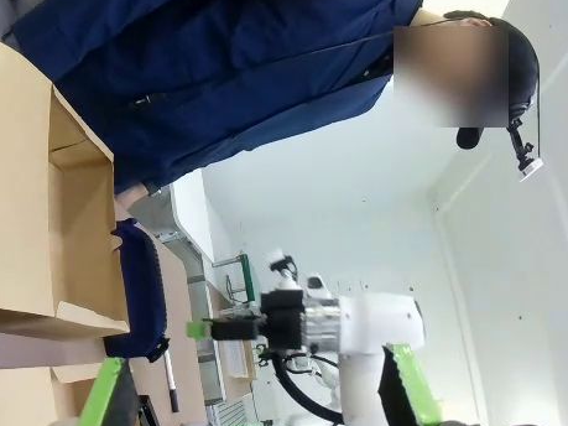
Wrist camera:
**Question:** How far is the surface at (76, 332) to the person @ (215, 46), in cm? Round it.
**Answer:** 45 centimeters.

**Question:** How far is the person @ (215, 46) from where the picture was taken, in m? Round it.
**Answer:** 0.64 meters.

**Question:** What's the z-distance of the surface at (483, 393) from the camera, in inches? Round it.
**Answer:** 122 inches.

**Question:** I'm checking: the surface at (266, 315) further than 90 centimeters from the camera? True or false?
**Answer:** False.

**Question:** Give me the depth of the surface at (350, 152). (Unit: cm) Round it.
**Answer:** 325 centimeters.

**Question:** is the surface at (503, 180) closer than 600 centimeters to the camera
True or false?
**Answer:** True.

